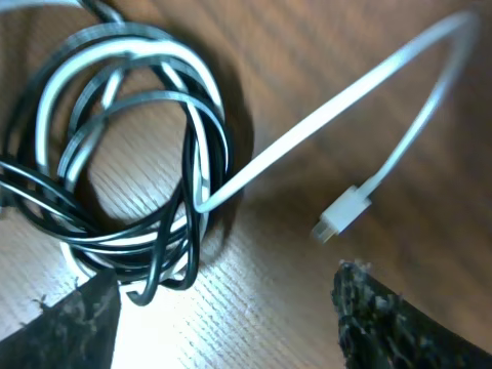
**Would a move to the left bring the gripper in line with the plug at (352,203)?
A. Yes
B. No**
B.

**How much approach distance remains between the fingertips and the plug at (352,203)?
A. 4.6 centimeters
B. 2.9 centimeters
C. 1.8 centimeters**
A.

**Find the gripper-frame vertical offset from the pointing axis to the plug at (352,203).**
Up by 0.8 centimeters

